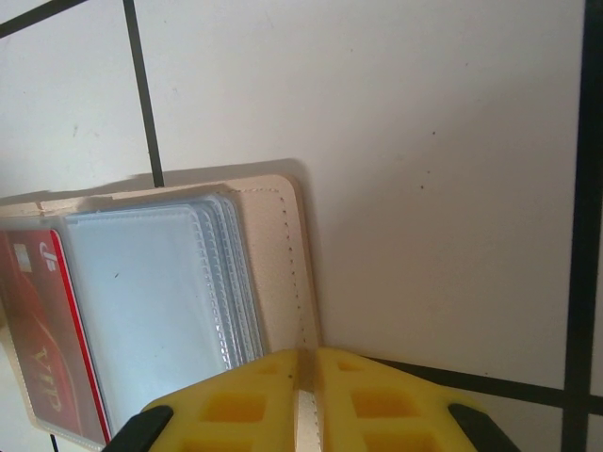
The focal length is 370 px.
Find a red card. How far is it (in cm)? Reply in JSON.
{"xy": [36, 291], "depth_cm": 13.9}
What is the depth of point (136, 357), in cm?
11.4
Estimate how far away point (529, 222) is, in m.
0.07
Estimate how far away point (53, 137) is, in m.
0.12
